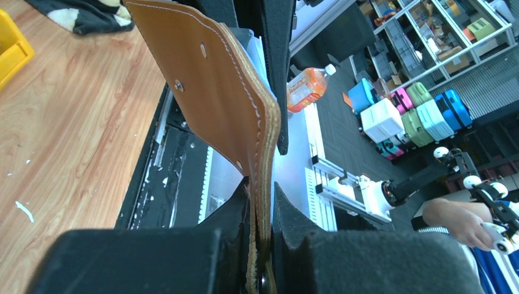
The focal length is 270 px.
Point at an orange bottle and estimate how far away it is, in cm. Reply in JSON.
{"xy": [307, 86], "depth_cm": 85.3}
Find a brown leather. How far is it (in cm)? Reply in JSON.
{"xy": [222, 82], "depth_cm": 11.4}
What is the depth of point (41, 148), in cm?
38.6
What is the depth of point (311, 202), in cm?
79.1
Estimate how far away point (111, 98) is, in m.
0.498
